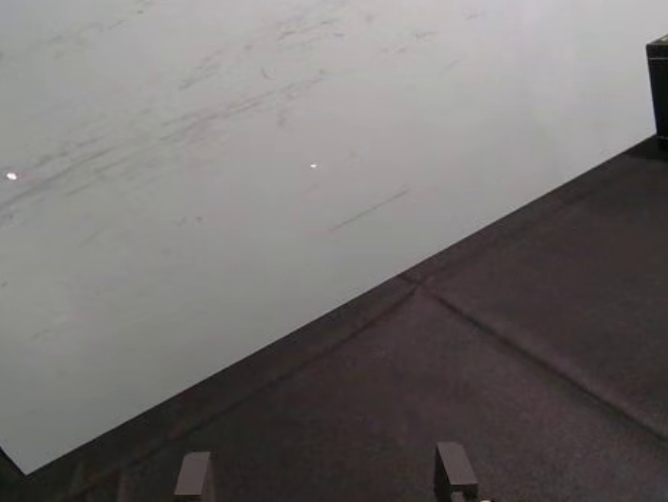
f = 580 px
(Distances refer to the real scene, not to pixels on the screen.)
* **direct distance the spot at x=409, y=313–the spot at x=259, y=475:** 196 millimetres
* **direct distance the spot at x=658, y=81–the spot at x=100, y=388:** 692 millimetres
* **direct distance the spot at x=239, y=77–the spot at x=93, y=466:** 436 millimetres
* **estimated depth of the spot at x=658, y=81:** 532 millimetres
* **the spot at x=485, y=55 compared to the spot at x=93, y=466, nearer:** the spot at x=93, y=466
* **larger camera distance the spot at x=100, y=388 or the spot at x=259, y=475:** the spot at x=100, y=388
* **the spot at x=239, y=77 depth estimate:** 655 millimetres
